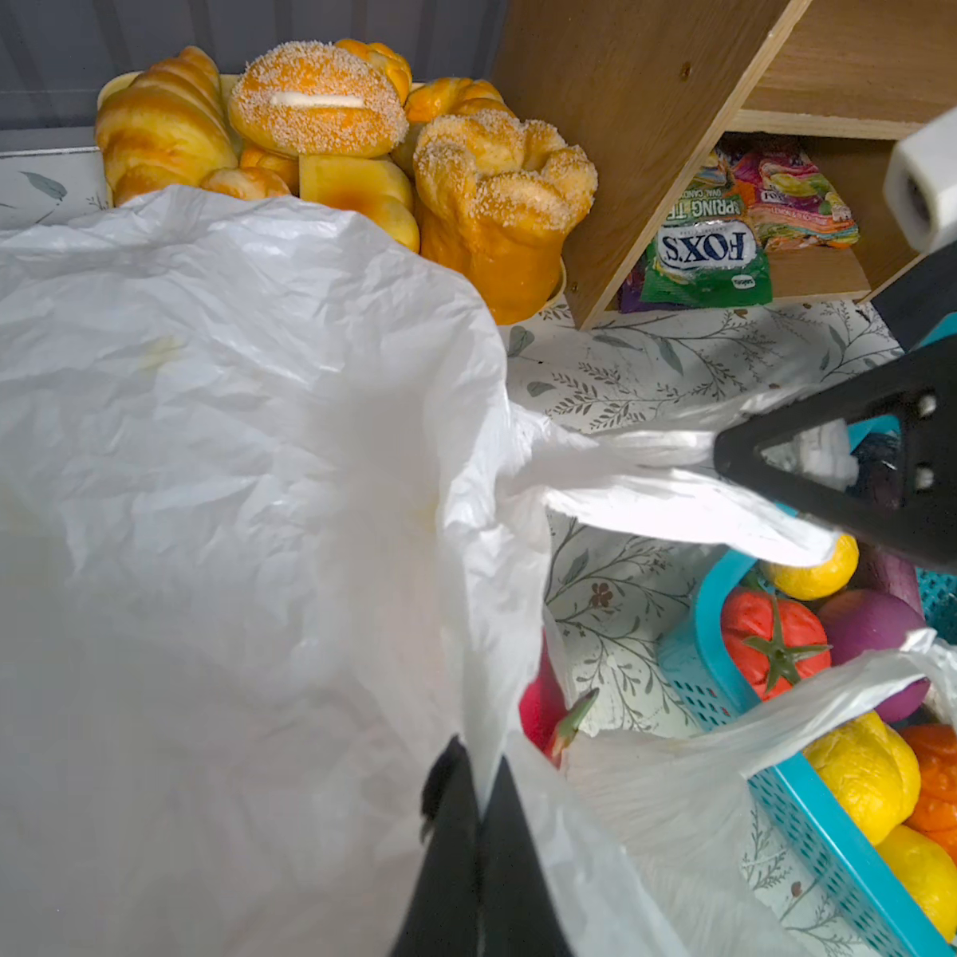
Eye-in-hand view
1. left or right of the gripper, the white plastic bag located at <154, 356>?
left
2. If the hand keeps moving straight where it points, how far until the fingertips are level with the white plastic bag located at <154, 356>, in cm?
12.3 cm
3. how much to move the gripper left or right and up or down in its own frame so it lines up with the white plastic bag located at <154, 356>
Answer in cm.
left 10.9 cm, then up 4.0 cm
